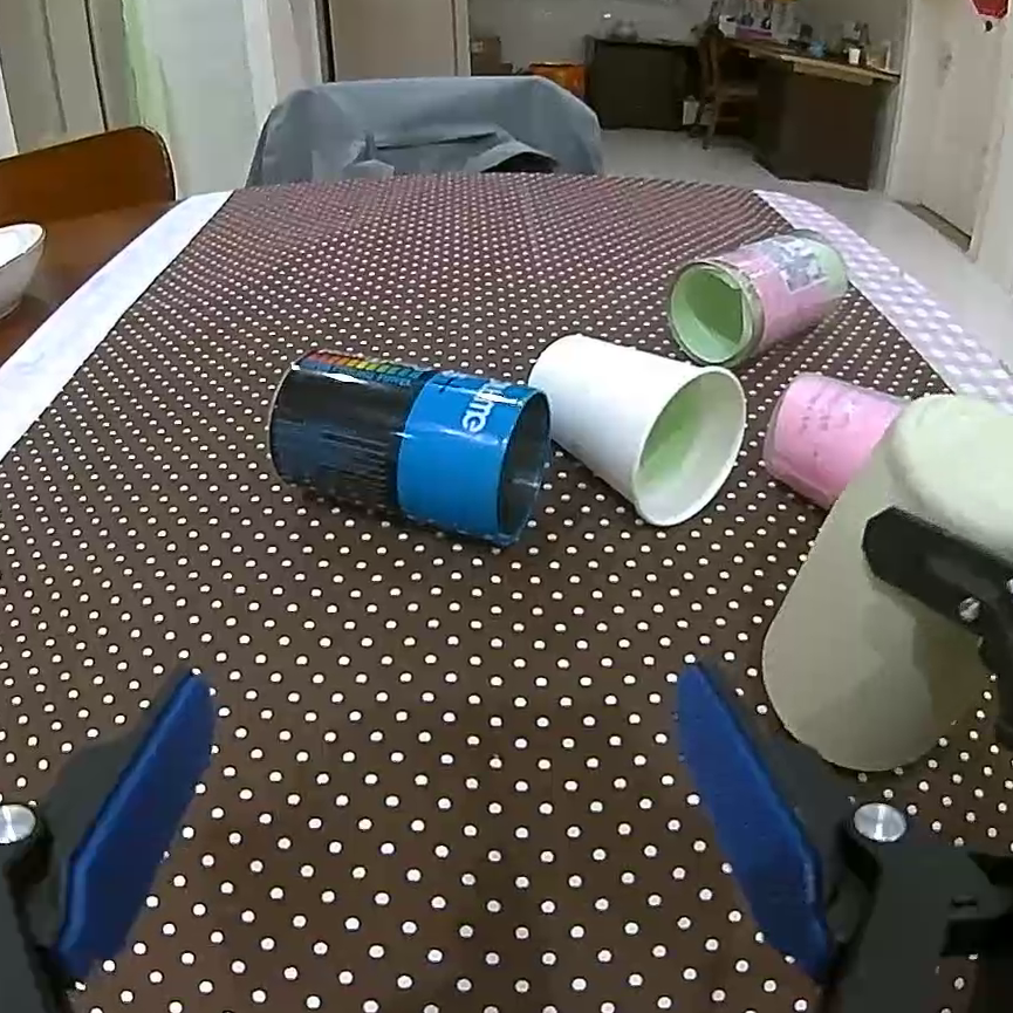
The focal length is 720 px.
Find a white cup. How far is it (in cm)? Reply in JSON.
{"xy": [631, 425], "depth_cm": 28.3}
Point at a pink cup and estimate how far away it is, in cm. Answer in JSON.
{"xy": [827, 425], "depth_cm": 28.6}
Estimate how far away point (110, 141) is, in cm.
87.5
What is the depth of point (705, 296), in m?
0.405
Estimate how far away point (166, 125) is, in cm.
203.2
